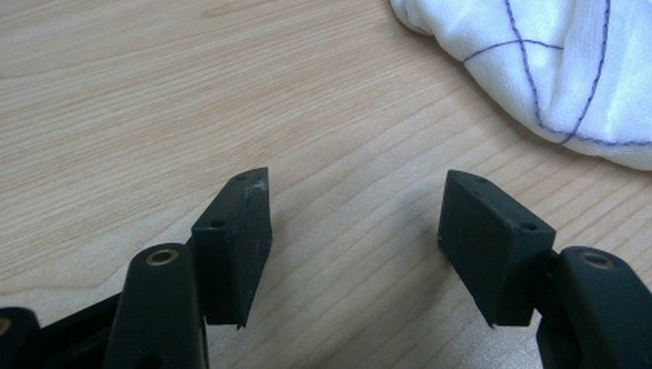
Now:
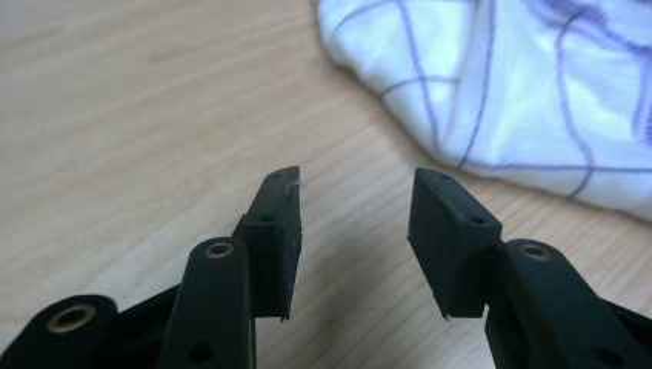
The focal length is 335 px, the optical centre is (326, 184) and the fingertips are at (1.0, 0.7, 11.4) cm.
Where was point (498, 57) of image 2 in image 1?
[618, 14]
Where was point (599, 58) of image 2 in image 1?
out of view
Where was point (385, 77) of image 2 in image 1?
[472, 39]
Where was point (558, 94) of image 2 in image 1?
out of view
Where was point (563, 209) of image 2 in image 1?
out of view
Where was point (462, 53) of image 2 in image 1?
[563, 15]
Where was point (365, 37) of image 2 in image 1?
out of view
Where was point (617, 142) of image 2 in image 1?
out of view
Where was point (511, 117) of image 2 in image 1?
[633, 85]
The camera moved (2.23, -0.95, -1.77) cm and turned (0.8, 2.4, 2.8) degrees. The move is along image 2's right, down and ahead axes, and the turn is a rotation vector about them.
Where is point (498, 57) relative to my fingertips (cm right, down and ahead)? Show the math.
In image 1: (618, 14)
Lens distortion: small
Without the rotation = (618, 14) rotated by (-0.8, -2.4, -2.8) degrees = (584, 12)
Disparity in x = 584 - 498 = 86 px
Pixels from centre = 584 - 326 = 258 px
Depth = (focal length × move right - pixels from centre × move ahead) / disparity = (335 × 2.23 - 258 × (-1.77)) / 86 = (747.05 - (-456.66)) / 86 = 1203.71 / 86 = 14.0 cm
Right of the camera = (x - centre x) × depth / focal length = (498 - 326) × 14.0 / 335 = 7.2 cm
Down from the camera = (y - centre y) × depth / focal length = (57 - 184) × 14.0 / 335 = -5.3 cm
Offset = (right, down, depth) - fingertips = (7.2, -5.3, 14.0) - (1.0, 0.7, 11.4) = (6.2, -6.0, 2.6) cm
Between the fingers? no
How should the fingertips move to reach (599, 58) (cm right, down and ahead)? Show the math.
In image 1: out of view, so can't triangulate
Depth ≈ 15.3 cm
Right of the camera = (x - centre x) × depth / focal length = (599 - 326) × 15.3 / 335 = 12.5 cm
Down from the camera = (y - centre y) × depth / focal length = (58 - 184) × 15.3 / 335 = -5.8 cm
Offset = (right, down, depth) - fingertips = (12.5, -5.8, 15.3) - (1.0, 0.7, 11.4) = (11.5, -6.5, 3.9) cm
Between the fingers? no
